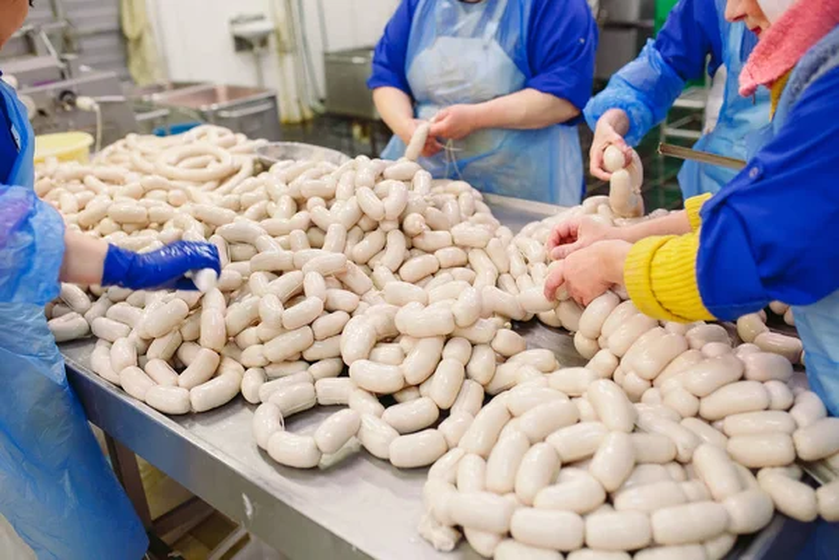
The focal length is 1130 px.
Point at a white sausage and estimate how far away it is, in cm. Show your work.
Pixel: (688, 522)
Endpoints: (653, 528), (727, 517)
Apparent size = sqrt((727 - 653)^2 + (528 - 517)^2) = 75 px
True size ≈ 8.9 cm
Distance = focal length * true size / apparent size = 1130 * 8.9 / 75 = 134.1 cm
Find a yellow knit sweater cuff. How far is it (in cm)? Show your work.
Pixel: (666, 277)
Endpoints: (648, 238), (684, 321)
Apparent size = sqrt((684 - 648)^2 + (321 - 238)^2) = 90 px
True size ≈ 11.7 cm
Distance = focal length * true size / apparent size = 1130 * 11.7 / 90 = 146.9 cm
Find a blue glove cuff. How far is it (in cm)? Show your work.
Pixel: (160, 266)
Endpoints: (102, 273), (220, 259)
Apparent size = sqrt((220 - 102)^2 + (273 - 259)^2) = 119 px
True size ≈ 16.5 cm
Distance = focal length * true size / apparent size = 1130 * 16.5 / 119 = 156.7 cm
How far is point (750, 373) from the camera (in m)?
1.513
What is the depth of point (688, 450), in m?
1.431
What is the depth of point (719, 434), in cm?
146.5
